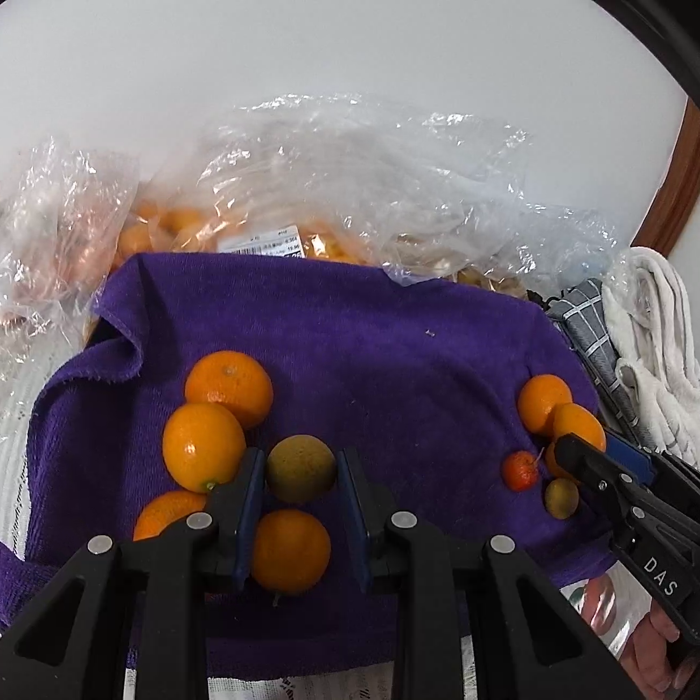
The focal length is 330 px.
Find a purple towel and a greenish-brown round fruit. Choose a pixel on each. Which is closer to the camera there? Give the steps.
Purple towel: at (358, 344), depth ~ 20.5 cm
Greenish-brown round fruit: at (300, 467), depth ~ 11.1 cm
Depths: 11.1 < 20.5
Answer: greenish-brown round fruit
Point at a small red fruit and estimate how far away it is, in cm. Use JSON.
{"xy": [520, 470], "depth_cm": 14.7}
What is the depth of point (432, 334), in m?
0.223
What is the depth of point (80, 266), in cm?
16.1
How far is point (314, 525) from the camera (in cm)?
11.0
